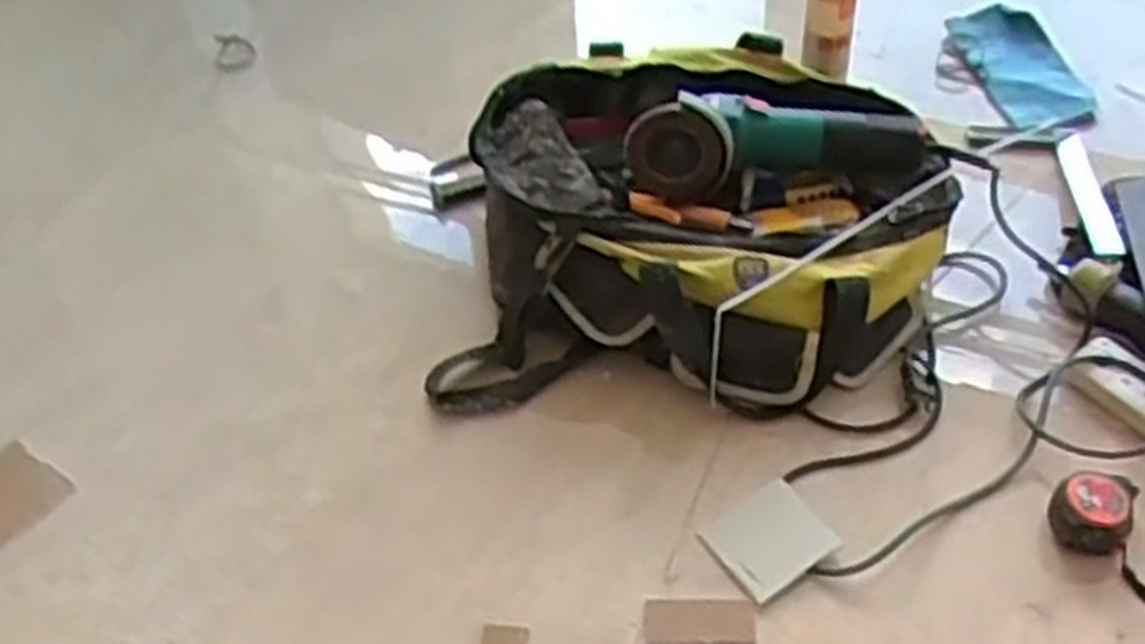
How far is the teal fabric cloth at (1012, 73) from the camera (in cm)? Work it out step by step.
Edge pixels: (980, 7), (1072, 126)
Physical size ≈ 18.5 cm
Size in pixels = √((1072 − 980)² + (126 − 7)²) = 150 px
Focal length ≈ 1160 px
Distance from the camera = focal length × physical size / size in pixels = 1160 × 18.5 / 150 = 143.1 cm
